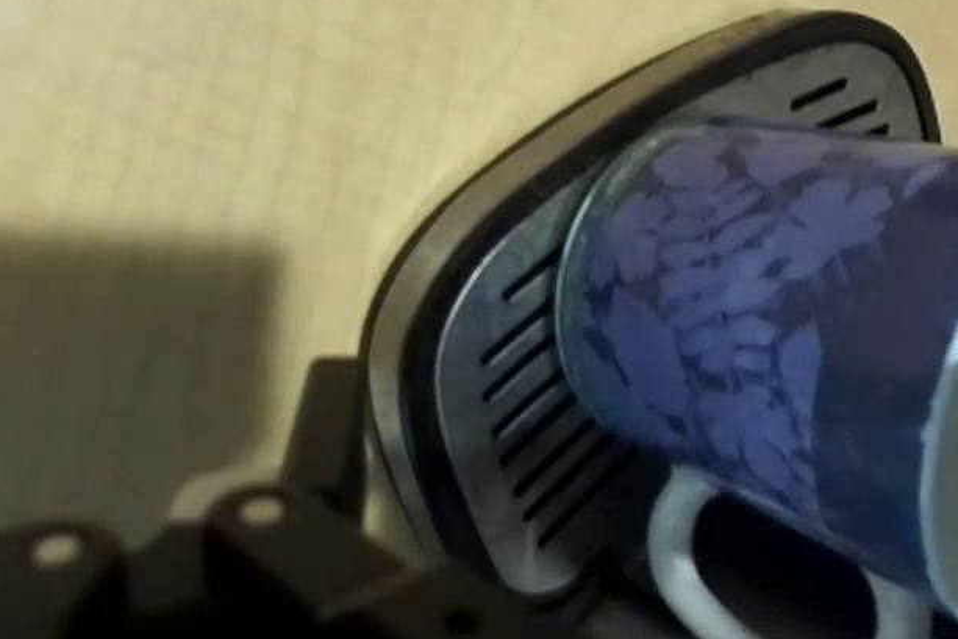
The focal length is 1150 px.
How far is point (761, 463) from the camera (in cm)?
19.1
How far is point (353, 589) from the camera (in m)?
0.098
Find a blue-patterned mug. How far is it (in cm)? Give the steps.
Pixel: (810, 277)
Endpoints: (852, 559), (904, 142)
Size in pixels = sqrt((904 - 852)^2 + (559 - 142)^2) = 420 px
Real size: about 6.9 cm
Depth = focal length * real size / size in pixels = 1150 * 6.9 / 420 = 18.9 cm
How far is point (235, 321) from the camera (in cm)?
22.3
